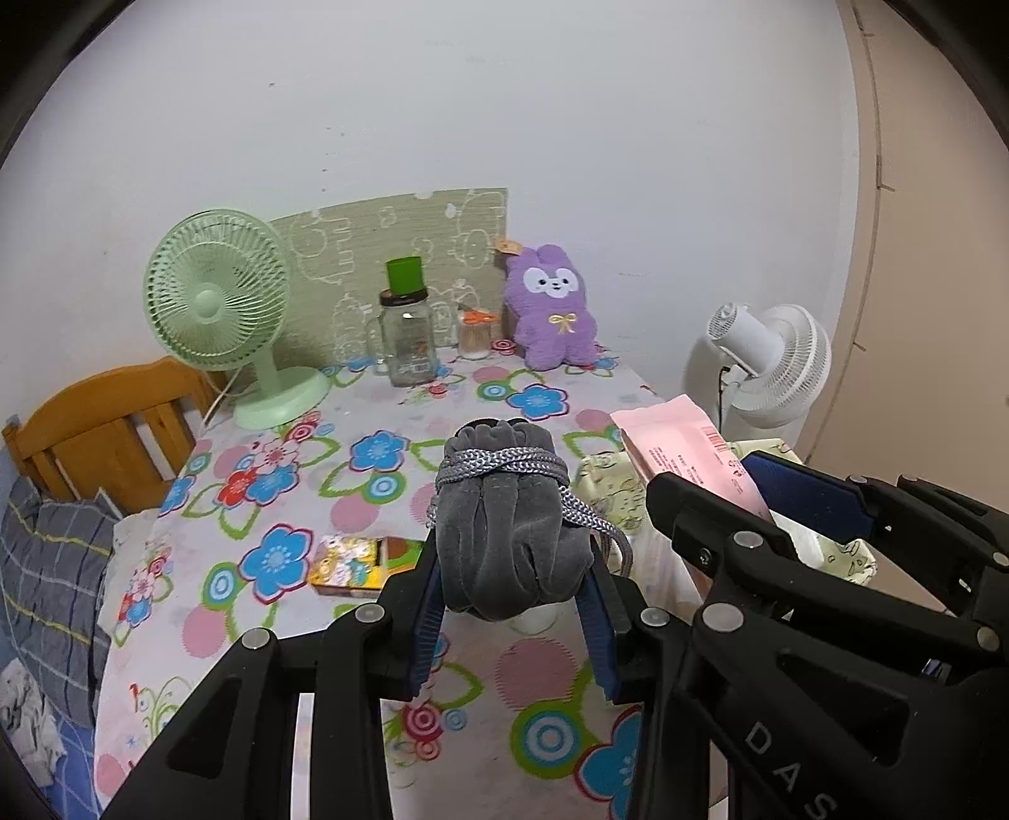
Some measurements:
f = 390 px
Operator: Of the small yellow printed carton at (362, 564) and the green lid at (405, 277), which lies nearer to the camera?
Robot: small yellow printed carton
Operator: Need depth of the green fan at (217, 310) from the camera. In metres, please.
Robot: 0.339
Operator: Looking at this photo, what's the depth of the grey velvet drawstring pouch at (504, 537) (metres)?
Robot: 0.096
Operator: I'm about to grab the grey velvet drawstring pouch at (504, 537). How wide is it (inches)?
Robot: 1.8
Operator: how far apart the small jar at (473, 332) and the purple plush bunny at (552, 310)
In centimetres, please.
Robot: 12.7
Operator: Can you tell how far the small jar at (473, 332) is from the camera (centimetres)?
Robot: 59.6
